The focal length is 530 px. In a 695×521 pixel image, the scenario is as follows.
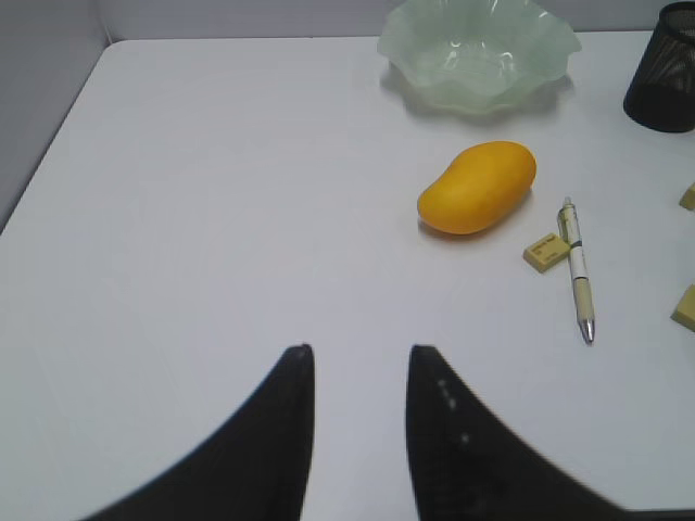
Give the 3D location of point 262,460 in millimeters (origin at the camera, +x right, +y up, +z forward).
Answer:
(-12, -30, 75)

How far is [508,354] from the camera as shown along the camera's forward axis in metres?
0.386

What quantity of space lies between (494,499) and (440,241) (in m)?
0.398

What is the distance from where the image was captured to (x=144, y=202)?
1.627 feet

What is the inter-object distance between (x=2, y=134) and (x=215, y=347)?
0.289 m

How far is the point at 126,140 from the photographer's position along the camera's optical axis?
1.828 feet

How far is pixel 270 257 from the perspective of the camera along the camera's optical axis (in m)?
0.449

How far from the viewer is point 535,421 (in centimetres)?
35.3

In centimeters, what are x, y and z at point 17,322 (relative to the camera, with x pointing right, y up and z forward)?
(-25.1, -6.1, 41.1)

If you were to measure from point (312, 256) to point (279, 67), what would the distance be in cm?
30.1

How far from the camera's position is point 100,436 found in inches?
13.83

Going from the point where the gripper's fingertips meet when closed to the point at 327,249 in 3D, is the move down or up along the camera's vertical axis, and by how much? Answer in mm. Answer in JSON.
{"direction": "up", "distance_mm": 26}

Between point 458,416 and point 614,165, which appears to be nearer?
point 458,416

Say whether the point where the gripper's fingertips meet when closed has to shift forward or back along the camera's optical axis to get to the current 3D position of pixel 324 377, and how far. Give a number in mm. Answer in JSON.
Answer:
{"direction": "forward", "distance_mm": 256}

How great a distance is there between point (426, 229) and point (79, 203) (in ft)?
1.043

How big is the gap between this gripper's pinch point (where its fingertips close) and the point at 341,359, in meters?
0.270

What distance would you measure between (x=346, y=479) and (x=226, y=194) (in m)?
0.279

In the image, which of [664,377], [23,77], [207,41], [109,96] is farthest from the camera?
[207,41]

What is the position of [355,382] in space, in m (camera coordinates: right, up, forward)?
(0.006, -0.098, 0.373)

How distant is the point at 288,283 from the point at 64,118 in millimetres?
345

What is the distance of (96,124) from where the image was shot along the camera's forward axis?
576 mm

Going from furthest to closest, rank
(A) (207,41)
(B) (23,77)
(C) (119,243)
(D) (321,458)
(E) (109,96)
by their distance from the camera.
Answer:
(A) (207,41) → (E) (109,96) → (B) (23,77) → (C) (119,243) → (D) (321,458)

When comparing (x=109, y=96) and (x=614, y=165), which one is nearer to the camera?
(x=614, y=165)

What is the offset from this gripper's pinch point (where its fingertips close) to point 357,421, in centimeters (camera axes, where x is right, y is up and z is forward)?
(0.4, -8.7, 23.4)

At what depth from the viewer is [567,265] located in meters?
0.437

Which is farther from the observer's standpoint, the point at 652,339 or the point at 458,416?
the point at 652,339

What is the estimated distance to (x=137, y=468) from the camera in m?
0.338
